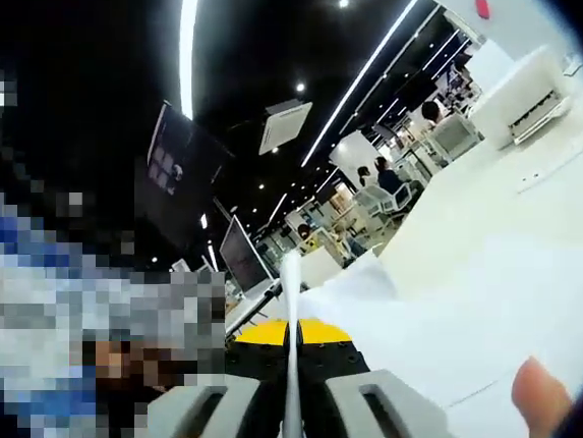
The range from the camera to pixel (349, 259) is 266.6 centimeters.
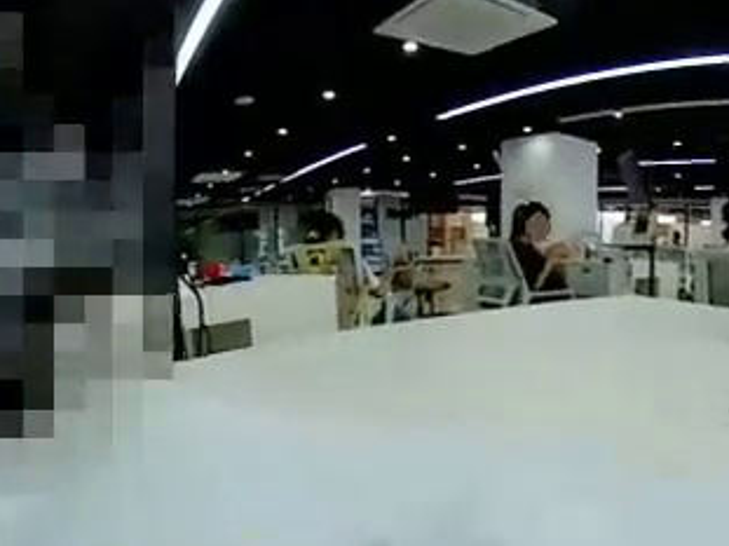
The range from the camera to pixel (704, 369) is 32.6 centimeters.
